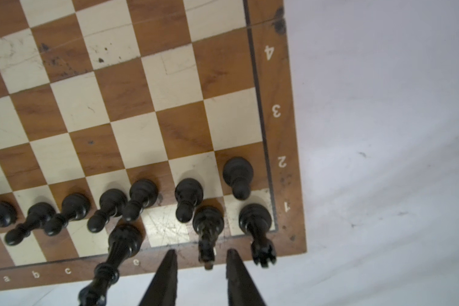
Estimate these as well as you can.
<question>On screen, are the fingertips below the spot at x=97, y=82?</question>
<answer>yes</answer>
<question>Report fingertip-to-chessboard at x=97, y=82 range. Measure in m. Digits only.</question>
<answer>0.096</answer>
